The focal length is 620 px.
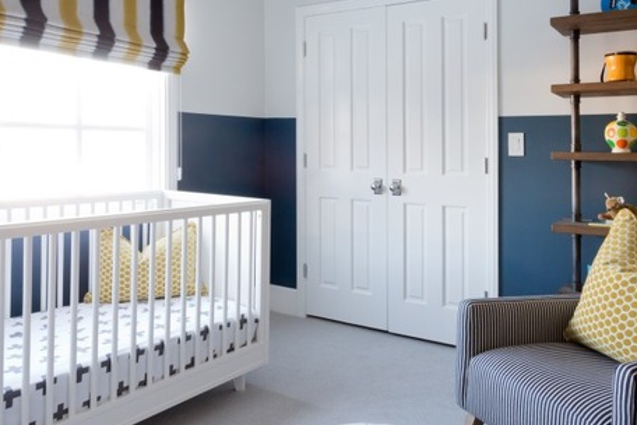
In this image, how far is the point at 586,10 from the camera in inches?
116

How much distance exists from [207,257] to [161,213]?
998 millimetres

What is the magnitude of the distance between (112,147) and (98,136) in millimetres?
93

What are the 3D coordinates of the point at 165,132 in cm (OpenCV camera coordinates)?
(-82, -43, 334)

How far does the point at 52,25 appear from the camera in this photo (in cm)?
263

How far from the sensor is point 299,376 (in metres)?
2.96

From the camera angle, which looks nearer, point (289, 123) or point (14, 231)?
point (14, 231)

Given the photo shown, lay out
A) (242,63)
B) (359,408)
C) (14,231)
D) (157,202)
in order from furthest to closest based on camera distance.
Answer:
(242,63)
(157,202)
(359,408)
(14,231)

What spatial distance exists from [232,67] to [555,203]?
204 centimetres

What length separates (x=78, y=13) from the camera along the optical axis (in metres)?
2.75

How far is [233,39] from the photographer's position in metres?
3.79

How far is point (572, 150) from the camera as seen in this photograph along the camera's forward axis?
285cm

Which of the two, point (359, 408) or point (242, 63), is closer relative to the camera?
point (359, 408)

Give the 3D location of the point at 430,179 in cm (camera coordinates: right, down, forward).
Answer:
(64, -19, 347)

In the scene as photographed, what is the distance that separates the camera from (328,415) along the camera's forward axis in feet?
8.26

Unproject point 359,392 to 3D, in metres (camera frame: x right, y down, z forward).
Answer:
(0.19, 0.80, 2.77)

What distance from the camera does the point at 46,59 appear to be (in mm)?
2797

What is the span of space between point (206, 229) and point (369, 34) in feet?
4.97

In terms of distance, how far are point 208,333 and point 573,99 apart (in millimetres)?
1926

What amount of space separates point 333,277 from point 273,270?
0.48 meters

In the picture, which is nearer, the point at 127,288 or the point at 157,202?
the point at 127,288

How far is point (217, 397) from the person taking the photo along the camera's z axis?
271 cm

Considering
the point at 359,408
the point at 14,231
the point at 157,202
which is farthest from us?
the point at 157,202
